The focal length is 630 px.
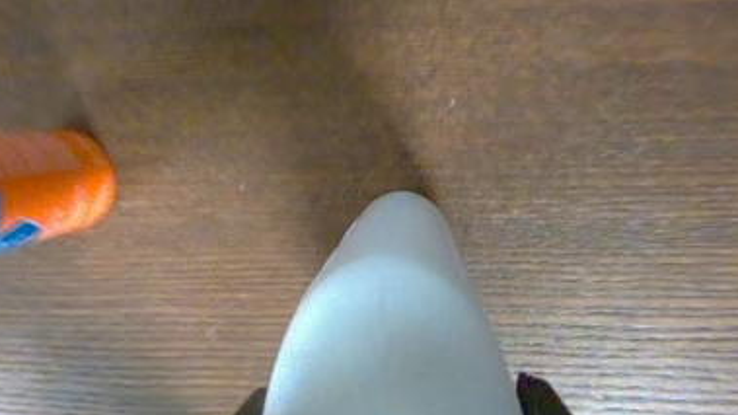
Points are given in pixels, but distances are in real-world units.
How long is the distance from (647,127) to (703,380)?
0.230ft

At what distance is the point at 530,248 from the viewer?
170mm

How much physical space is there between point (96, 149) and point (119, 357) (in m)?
0.062

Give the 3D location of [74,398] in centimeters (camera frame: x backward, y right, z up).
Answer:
(-19.0, -8.8, -5.7)

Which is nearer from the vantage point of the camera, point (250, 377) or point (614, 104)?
point (614, 104)

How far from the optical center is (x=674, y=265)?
16.7 cm

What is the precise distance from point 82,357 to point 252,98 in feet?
0.304

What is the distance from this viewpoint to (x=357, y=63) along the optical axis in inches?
6.60

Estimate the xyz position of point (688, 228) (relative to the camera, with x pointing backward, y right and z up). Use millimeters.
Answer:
(-165, 84, -5)

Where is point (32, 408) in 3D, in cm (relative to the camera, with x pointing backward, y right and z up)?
(-19.2, -10.2, -6.1)

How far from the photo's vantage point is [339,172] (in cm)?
17.2

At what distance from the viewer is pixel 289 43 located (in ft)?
0.554

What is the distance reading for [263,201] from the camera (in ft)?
0.576

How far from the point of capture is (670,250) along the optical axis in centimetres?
16.6

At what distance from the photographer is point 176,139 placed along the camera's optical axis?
17.6 cm

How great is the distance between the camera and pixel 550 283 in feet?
0.561

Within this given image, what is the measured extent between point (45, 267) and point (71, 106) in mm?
48

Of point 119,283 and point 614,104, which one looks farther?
point 119,283

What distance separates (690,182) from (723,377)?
54 millimetres

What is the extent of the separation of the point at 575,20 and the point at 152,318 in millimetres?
143
